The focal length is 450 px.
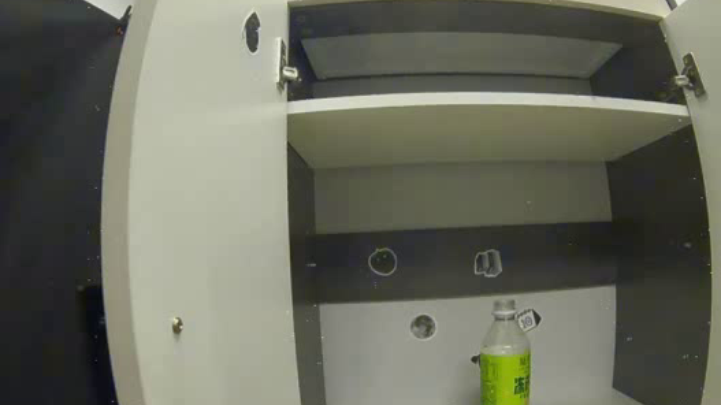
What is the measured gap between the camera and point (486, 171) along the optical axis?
0.705m

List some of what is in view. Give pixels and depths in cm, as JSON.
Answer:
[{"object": "pale cabinet", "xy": [472, 125], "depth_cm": 51.4}, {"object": "bottle", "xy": [505, 381], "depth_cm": 46.0}]

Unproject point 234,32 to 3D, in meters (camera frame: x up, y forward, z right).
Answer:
(0.145, 0.296, -0.092)

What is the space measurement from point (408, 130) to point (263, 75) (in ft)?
0.711

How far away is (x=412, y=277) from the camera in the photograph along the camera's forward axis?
682 mm

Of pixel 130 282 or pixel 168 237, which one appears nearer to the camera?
pixel 130 282

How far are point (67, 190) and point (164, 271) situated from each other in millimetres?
883

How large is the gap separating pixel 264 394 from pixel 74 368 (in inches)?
30.60

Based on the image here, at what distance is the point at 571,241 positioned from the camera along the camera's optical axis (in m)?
0.685

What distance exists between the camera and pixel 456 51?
0.619m

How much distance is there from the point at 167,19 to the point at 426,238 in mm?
564

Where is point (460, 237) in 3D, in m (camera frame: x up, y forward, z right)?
(-0.061, 0.689, 0.158)

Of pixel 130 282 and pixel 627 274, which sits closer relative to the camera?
pixel 130 282

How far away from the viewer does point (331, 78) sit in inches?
28.52

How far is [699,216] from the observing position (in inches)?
17.01

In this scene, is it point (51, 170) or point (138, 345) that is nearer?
point (138, 345)

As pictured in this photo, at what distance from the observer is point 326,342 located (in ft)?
2.196

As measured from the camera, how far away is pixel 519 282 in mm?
677
